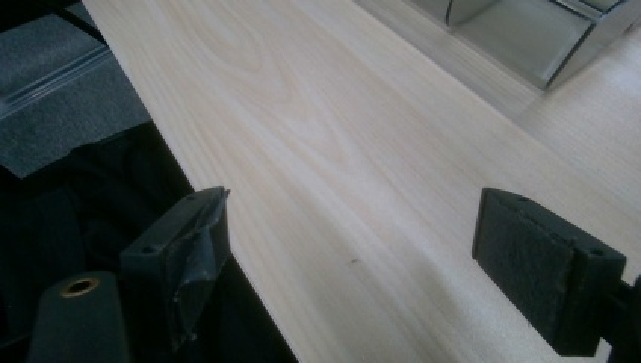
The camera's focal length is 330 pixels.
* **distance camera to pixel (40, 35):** 120.5 centimeters
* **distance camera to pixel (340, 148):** 15.5 centimeters
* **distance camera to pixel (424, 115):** 15.9 centimeters
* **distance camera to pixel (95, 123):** 99.1 centimeters
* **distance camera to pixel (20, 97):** 107.6 centimeters
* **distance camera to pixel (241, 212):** 14.6 centimeters
